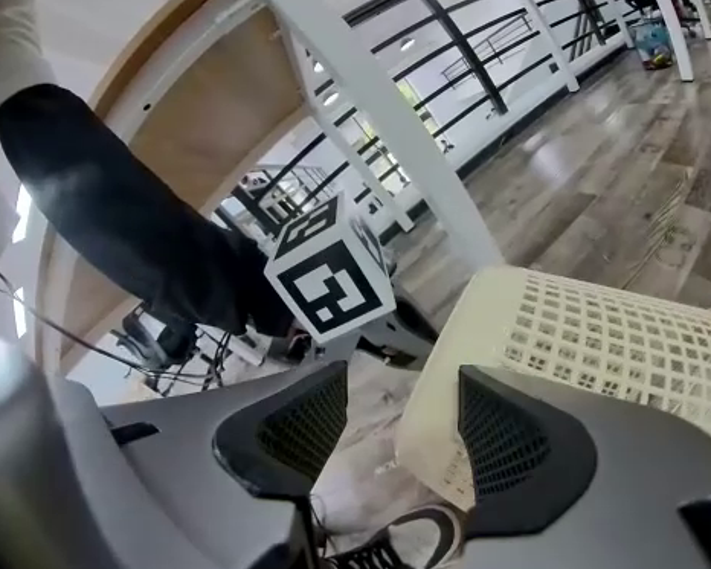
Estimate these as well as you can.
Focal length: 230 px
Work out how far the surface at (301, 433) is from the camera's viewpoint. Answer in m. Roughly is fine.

0.08 m

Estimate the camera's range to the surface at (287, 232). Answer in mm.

172 mm

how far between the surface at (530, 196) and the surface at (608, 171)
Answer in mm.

251 mm

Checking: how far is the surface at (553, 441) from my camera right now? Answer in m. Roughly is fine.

0.04 m

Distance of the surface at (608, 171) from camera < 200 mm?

Nope

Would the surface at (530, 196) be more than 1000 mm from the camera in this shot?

Nope

